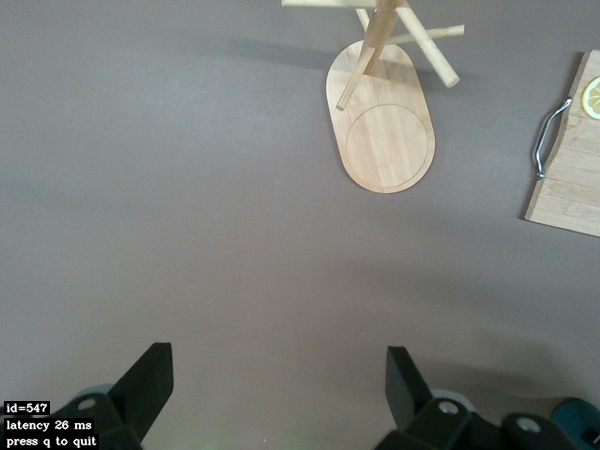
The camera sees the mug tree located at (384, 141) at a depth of 532 mm.
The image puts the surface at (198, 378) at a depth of 645 mm.
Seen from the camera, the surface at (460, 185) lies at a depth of 545 mm.
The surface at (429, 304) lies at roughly 586 mm from the camera.
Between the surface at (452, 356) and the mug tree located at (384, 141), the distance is 369 mm.
